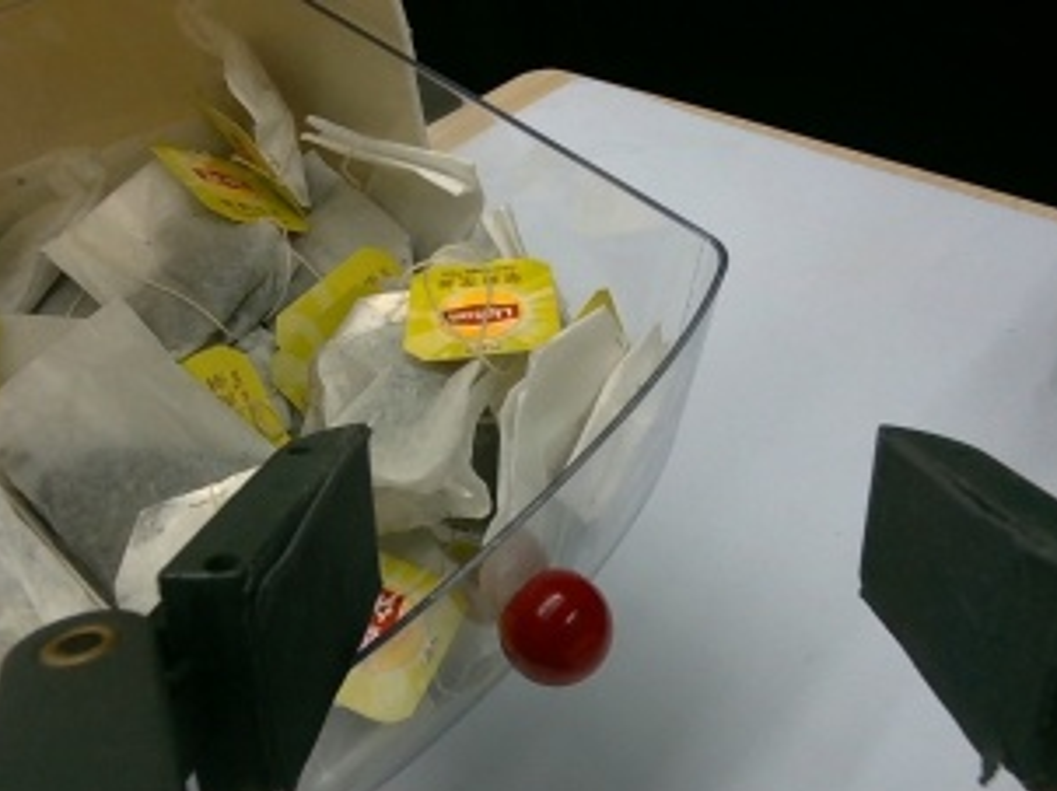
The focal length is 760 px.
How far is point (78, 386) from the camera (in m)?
0.14
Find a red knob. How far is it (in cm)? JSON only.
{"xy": [554, 624], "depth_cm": 11.1}
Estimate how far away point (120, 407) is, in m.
0.14
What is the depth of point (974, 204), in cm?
37.1
